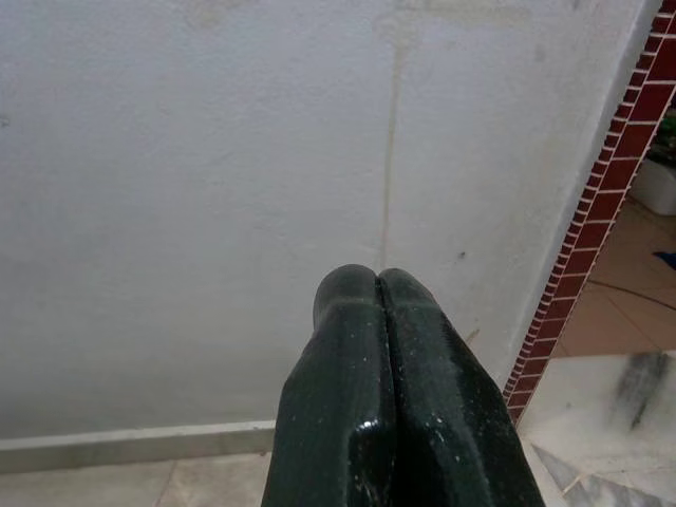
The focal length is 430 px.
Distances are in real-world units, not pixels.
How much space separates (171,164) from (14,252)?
0.251 m

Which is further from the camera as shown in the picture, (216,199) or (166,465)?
(166,465)

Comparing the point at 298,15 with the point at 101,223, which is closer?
the point at 298,15

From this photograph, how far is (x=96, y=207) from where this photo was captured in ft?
1.808

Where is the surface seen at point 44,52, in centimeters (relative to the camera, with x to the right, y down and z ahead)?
(-31.5, -21.5, 45.4)

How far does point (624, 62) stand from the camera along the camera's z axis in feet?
1.753

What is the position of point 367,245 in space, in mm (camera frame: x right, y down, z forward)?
(39, -12, 639)

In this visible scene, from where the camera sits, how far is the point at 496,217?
64.4 cm

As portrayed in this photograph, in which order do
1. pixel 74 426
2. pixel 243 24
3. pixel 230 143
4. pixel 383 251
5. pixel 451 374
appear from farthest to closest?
pixel 74 426, pixel 383 251, pixel 230 143, pixel 243 24, pixel 451 374

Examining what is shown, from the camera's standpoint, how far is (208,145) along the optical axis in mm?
529

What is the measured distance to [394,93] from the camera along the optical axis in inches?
20.64

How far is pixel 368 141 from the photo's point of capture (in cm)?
55.3

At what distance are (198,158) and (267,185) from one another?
0.092 meters

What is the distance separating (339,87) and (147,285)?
39.1 cm

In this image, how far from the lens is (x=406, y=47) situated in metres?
0.497

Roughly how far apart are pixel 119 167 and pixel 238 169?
143mm

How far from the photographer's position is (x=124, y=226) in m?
0.570

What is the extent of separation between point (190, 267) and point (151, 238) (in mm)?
68

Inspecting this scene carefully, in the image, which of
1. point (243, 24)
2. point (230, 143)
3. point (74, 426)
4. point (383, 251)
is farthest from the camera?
point (74, 426)

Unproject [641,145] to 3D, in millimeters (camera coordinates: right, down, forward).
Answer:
(408, -147, 577)

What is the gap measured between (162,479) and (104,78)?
714mm

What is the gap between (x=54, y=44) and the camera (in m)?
0.451

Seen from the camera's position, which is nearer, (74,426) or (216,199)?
(216,199)
